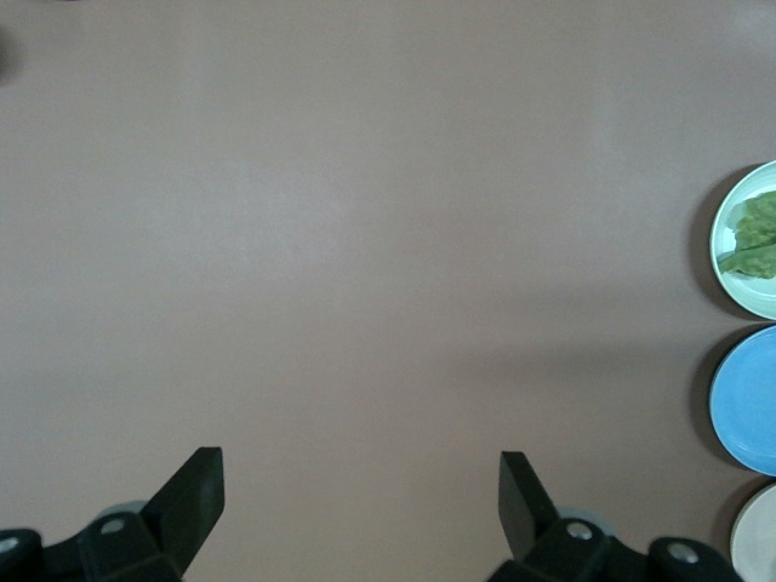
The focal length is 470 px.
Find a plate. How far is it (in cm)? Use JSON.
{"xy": [742, 405], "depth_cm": 59.9}
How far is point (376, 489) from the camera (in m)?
0.633
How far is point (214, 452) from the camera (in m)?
0.143
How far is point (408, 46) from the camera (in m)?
0.587
